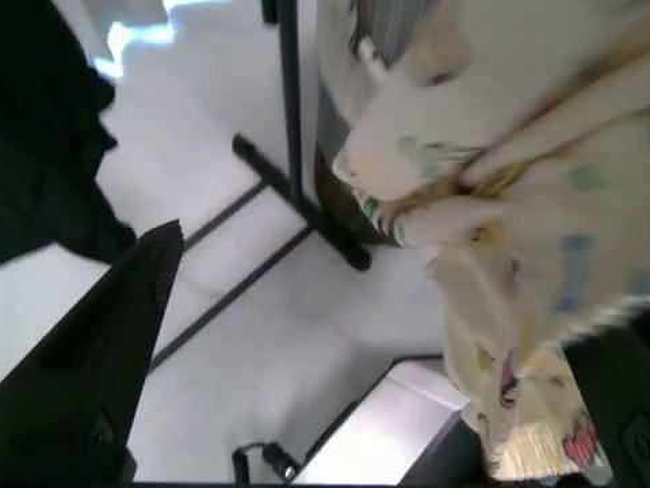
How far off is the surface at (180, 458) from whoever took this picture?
0.715 metres

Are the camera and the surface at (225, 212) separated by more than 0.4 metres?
Yes

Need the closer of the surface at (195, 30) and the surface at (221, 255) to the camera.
The surface at (221, 255)

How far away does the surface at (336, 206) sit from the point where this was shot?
0.836 metres

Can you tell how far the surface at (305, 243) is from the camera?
0.886 metres

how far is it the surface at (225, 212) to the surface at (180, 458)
0.458 metres

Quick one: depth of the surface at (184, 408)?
0.747 metres

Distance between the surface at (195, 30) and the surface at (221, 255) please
0.626 metres

